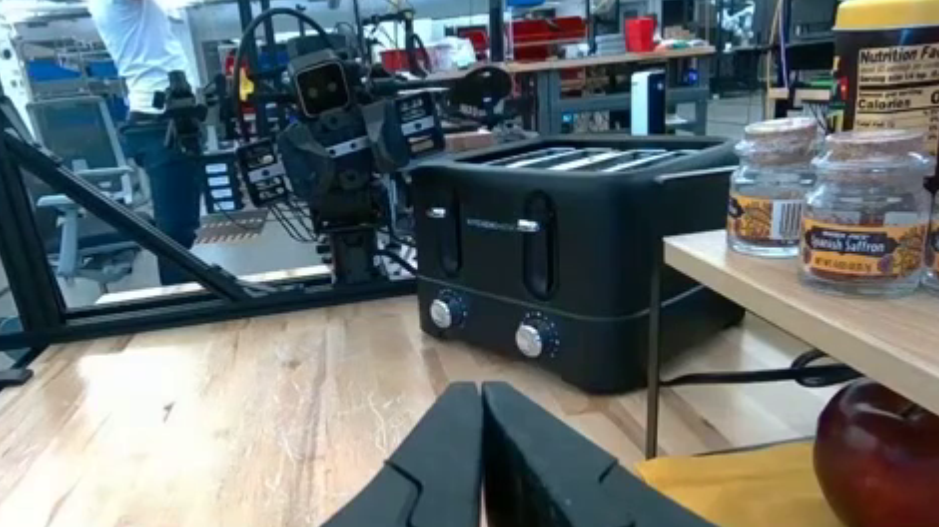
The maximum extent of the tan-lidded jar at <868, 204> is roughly sixty millimetres.
